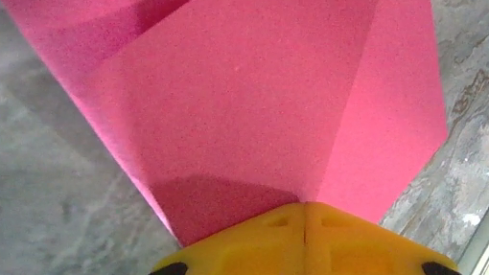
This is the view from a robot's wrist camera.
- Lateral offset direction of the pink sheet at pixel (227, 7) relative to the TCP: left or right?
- Left.
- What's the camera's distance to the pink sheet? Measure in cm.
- 6.8 cm or so.
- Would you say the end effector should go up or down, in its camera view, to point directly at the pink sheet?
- Up, in its own frame.
